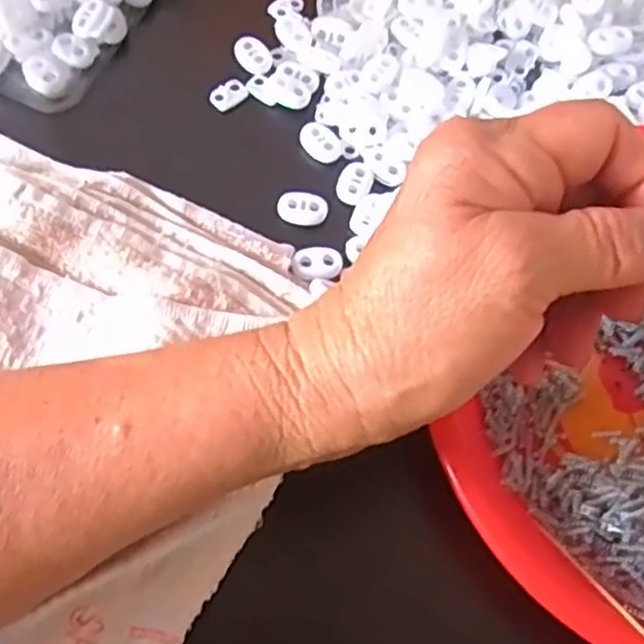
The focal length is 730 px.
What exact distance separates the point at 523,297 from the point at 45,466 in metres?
0.140

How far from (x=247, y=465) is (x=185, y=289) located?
0.347ft

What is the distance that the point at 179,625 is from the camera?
0.246 metres

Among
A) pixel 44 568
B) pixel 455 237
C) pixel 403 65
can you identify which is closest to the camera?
pixel 455 237

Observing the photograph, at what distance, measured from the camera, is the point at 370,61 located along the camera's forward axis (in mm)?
364

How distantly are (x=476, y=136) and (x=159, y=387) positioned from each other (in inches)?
4.45

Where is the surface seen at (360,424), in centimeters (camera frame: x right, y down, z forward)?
(1.1, 2.9, 20.8)

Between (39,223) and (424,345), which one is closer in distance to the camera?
(424,345)

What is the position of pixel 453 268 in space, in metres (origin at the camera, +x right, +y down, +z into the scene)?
(0.034, -0.014, 0.193)

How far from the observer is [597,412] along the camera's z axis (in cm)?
30.8

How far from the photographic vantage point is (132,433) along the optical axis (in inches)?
8.09

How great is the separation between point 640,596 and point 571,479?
4.7 centimetres

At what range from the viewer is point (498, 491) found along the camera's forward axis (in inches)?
11.15

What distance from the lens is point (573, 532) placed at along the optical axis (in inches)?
11.09

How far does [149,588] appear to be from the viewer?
246 millimetres

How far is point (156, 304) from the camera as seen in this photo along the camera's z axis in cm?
29.1

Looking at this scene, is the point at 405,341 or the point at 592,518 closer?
the point at 405,341

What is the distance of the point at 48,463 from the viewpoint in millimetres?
204

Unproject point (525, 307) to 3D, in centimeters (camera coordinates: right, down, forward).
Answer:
(5.4, -0.4, 19.7)

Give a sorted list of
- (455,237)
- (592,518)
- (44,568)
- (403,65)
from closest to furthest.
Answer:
(455,237)
(44,568)
(592,518)
(403,65)

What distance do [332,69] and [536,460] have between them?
210 mm

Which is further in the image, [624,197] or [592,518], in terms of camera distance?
[592,518]

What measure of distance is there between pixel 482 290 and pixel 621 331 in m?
0.153
